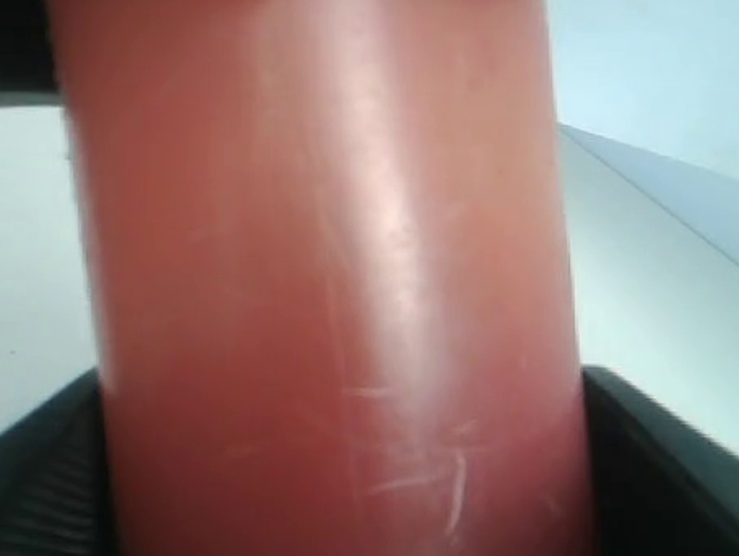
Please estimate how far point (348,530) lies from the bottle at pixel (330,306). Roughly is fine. Roughly 23 millimetres.
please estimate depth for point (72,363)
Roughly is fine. Depth: 380 millimetres.
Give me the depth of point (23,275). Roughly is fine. Estimated at 417 millimetres.
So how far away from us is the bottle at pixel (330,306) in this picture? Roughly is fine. Roughly 85 millimetres from the viewpoint.
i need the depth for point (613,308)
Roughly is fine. Looks like 462 millimetres.
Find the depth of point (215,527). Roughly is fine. Somewhere near 83 millimetres.
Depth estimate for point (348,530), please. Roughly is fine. The depth is 83 millimetres.
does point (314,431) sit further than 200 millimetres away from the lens no
